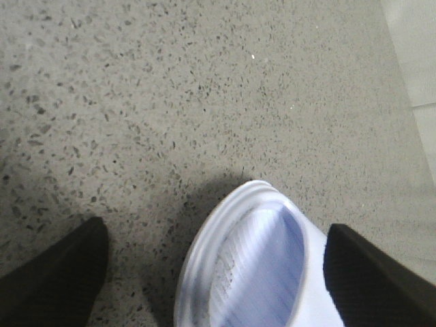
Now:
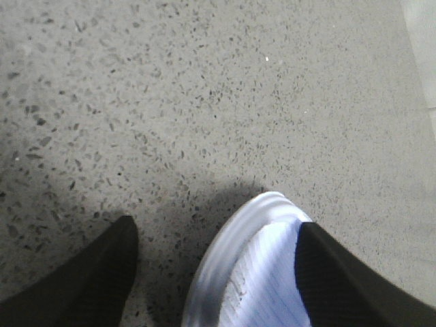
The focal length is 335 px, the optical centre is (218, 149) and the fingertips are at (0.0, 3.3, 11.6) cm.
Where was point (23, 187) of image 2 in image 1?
[25, 171]
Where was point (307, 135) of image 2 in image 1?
[293, 129]
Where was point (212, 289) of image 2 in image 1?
[201, 272]
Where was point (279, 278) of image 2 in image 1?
[268, 263]
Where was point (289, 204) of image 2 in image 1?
[275, 192]
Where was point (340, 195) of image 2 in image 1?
[326, 188]
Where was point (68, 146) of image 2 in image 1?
[66, 134]
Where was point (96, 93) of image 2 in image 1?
[91, 86]
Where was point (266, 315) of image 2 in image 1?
[256, 298]
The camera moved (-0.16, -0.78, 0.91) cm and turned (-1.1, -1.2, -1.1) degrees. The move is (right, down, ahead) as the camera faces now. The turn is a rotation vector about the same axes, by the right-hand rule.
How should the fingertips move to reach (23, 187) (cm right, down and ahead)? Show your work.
Same point in image 1: (25, 171)
Lens distortion: small
Without the rotation = (25, 171) rotated by (1.1, 1.2, 1.1) degrees = (34, 161)
Shift in y = 161 - 187 = -26 px
Pixels from centre = 161 - 149 = 12 px
Depth = (focal length * move down - pixels from centre * move ahead) / shift = (335 * (-0.78) - 12 * 0.91) / (-26) = (-261.3 - 10.92) / (-26) = -272.22 / (-26) = 10.5 cm
Right of the camera = (x - centre x) * depth / focal length = (23 - 218) * 10.5 / 335 = -6.1 cm
Down from the camera = (y - centre y) * depth / focal length = (187 - 149) * 10.5 / 335 = 1.2 cm
From the fingertips = (right, down, depth) - fingertips = (-6.1, 1.2, 10.5) - (0.0, 3.3, 11.6) = (-6.1, -2.1, -1.1) cm
Between the fingers? no
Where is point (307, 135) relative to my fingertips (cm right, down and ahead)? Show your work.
Same point in image 1: (293, 129)
Lens distortion: small
Without the rotation = (293, 129) rotated by (1.1, 1.2, 1.1) degrees = (301, 124)
Shift in y = 124 - 135 = -11 px
Pixels from centre = 124 - 149 = -25 px
Depth = (focal length * move down - pixels from centre * move ahead) / shift = (335 * (-0.78) - (-25) * 0.91) / (-11) = (-261.3 - (-22.75)) / (-11) = -238.55 / (-11) = 21.7 cm
Right of the camera = (x - centre x) * depth / focal length = (307 - 218) * 21.7 / 335 = 5.8 cm
Down from the camera = (y - centre y) * depth / focal length = (135 - 149) * 21.7 / 335 = -0.9 cm
From the fingertips = (right, down, depth) - fingertips = (5.8, -0.9, 21.7) - (0.0, 3.3, 11.6) = (5.8, -4.2, 10.1) cm
Between the fingers? no
